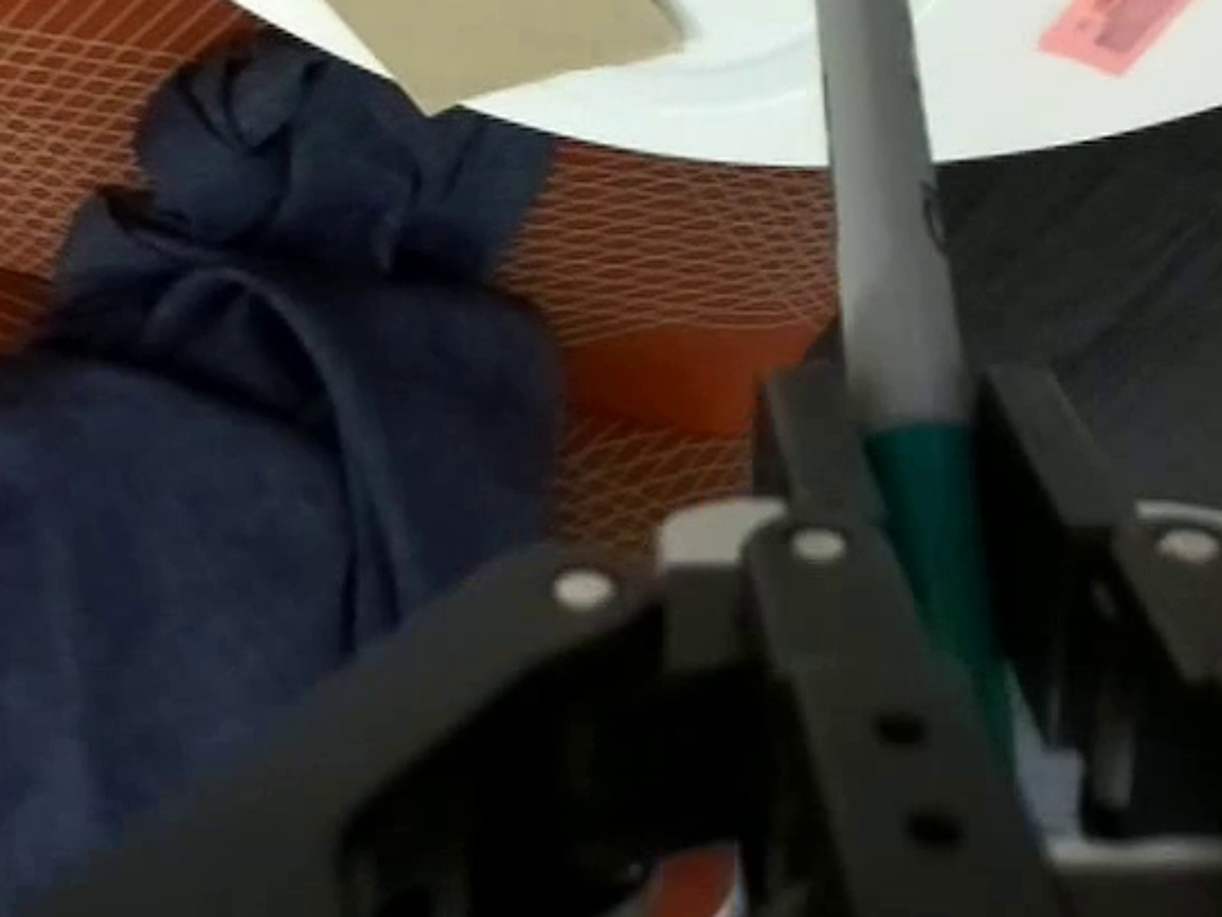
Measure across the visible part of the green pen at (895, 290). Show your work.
True size ≈ 1.2 cm
Edges: (841, 299), (951, 281)
Size in pixels = √((951 − 841)² + (299 − 281)²) = 111 px
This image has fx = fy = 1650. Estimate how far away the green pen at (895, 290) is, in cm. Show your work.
Distance = focal length × true size ÷ size in pixels = 1650 × 1.2 ÷ 111 = 17.8 cm
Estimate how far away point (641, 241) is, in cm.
105.7
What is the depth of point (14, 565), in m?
0.90
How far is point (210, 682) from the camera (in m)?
0.90
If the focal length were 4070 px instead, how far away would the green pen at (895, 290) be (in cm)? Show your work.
Distance = focal length × true size ÷ size in pixels = 4070 × 1.2 ÷ 111 = 44.0 cm
